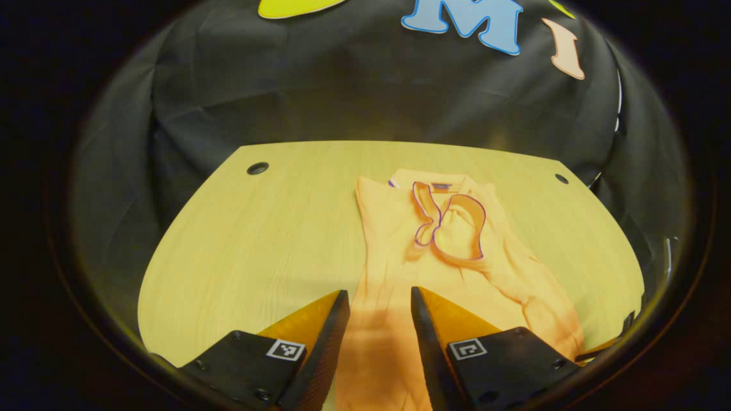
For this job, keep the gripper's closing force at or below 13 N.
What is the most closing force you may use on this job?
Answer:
You may use at most 13 N of closing force.
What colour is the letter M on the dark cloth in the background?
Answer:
The letter M is blue.
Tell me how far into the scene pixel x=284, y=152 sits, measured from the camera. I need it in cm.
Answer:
Around 49.5 cm
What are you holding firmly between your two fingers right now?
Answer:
Nothing; the fingers are open
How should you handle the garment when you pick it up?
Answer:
Pinch the fabric gently, without yanking
